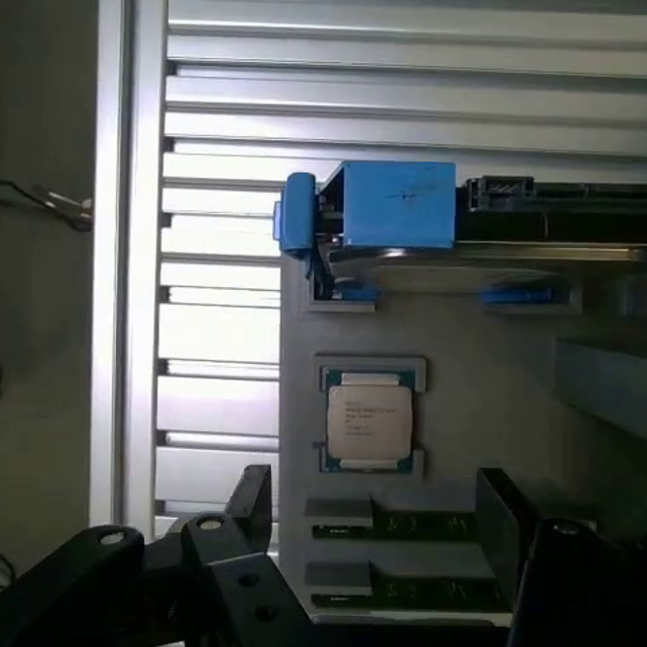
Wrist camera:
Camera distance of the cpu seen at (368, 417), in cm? It's roughly 26.7 cm from the lens.
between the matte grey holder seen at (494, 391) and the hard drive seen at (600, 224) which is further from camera It's the matte grey holder.
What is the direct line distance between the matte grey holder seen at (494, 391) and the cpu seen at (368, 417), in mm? Straight line: 68 mm.
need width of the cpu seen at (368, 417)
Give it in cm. roughly 4.3 cm
